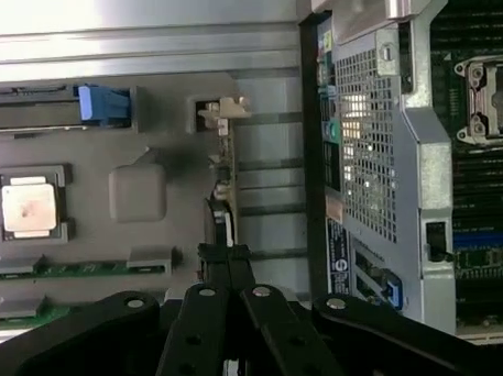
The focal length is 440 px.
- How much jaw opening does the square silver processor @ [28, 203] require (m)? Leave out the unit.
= 0.043
